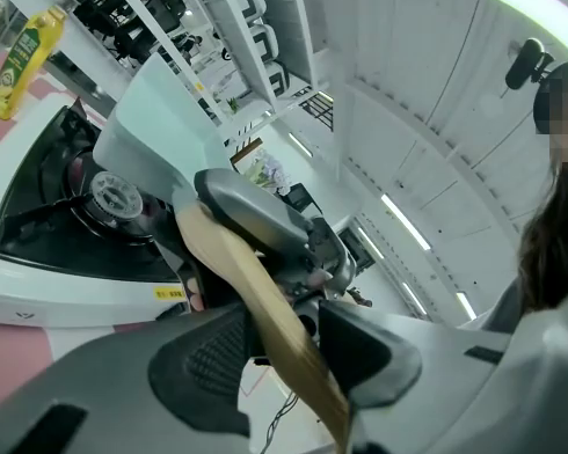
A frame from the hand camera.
> How much is the distance from point (414, 308) to point (424, 191)?
A) 204 cm
B) 370 cm
B
> How much is the distance from point (351, 143) to point (401, 272)?
A) 204 cm
B) 357 cm
C) 624 cm
B
> How much is the distance from point (405, 167) to point (417, 111)?
A) 189 cm
B) 366 cm
C) 98 cm
D) 710 cm
C
> Which lies at a shorter distance from the camera: point (424, 191) or point (401, 272)?
A) point (401, 272)
B) point (424, 191)
B
> closer one? point (434, 213) / point (414, 308)
A) point (414, 308)
B) point (434, 213)
B
